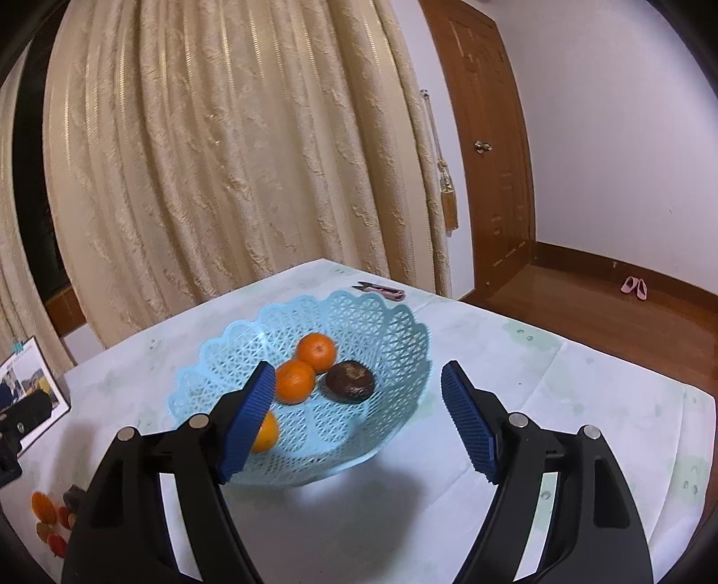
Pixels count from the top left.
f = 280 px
<question>What's the camera depth reading for the dark brown fruit at x=350, y=382? No need to be exact.</question>
<answer>21cm</answer>
<question>Looking at the picture, what's the actual width of the dark brown fruit at x=350, y=382? No need to be exact.</question>
<answer>4cm</answer>
<question>Give me the depth of the orange at x=295, y=376. No need to be exact.</question>
<answer>21cm</answer>
<question>Depth to the light blue lattice basket at x=325, y=436, please. No need to be exact.</question>
<answer>19cm</answer>
<question>Let me check the distance from the orange at x=295, y=376 to the dark brown fruit at x=350, y=382. No need to be exact.</question>
<answer>4cm</answer>
